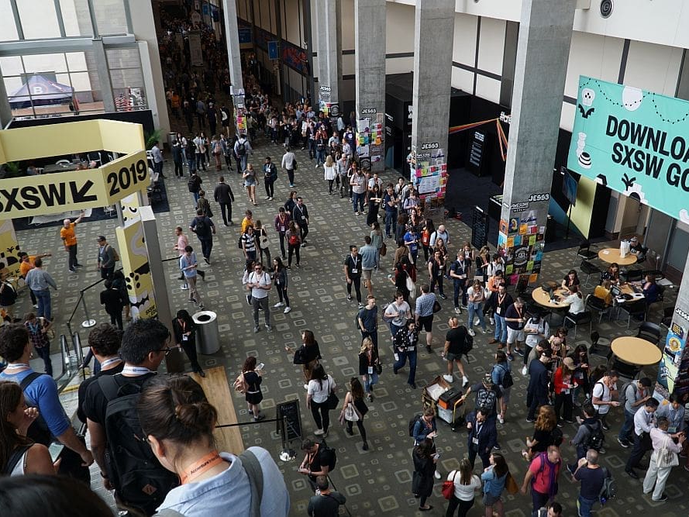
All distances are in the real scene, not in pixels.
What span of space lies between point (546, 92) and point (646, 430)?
6972mm

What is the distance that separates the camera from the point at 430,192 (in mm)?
18404

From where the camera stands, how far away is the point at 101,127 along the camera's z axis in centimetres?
1084

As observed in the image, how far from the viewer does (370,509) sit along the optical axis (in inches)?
326

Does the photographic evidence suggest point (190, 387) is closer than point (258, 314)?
Yes

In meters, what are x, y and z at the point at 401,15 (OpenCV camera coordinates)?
(2.34, -9.94, 24.88)

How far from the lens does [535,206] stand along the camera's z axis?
1344 centimetres

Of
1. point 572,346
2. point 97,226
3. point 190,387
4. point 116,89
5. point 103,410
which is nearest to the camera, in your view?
point 190,387

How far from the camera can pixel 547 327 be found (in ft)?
34.9

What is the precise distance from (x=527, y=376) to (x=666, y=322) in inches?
113

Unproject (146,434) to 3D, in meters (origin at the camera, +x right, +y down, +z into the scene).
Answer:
(-0.82, 0.73, 2.53)

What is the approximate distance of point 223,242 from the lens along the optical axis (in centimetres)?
1660

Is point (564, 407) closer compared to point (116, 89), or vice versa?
point (564, 407)

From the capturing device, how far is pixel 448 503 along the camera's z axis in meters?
8.21

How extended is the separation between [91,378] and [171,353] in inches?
278

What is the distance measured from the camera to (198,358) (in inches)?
458

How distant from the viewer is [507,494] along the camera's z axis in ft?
27.5

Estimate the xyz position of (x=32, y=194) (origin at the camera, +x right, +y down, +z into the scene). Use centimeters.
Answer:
(-456, -94, 896)

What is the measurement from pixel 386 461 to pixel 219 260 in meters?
8.09

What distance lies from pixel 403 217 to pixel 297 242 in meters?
2.61

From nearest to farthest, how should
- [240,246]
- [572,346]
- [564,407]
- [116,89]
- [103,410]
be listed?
[103,410] → [564,407] → [572,346] → [240,246] → [116,89]

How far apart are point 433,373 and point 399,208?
6177 millimetres

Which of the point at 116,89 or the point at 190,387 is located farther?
the point at 116,89
